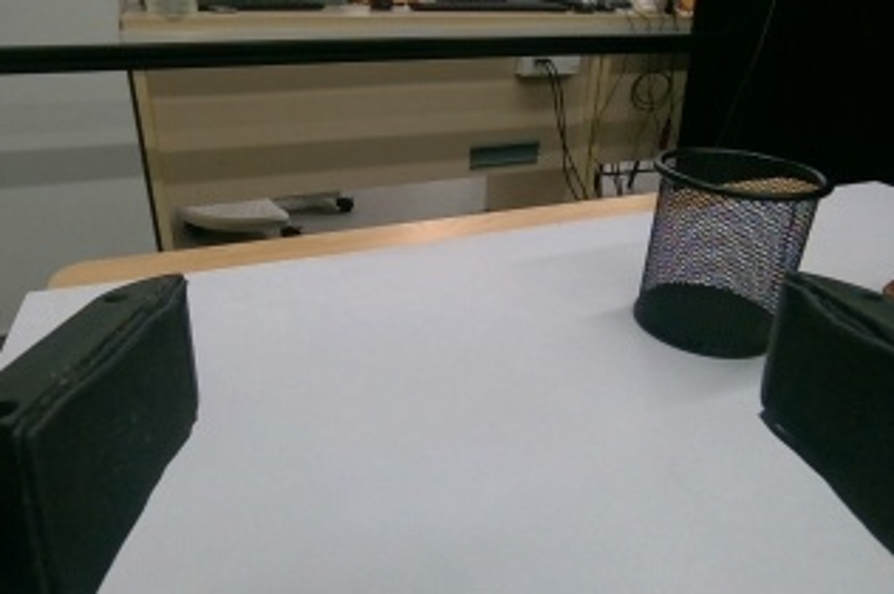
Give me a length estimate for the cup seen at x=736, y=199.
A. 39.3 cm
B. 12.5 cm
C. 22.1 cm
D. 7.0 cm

B.

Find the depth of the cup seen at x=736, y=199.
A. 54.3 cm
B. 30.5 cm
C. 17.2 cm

B.

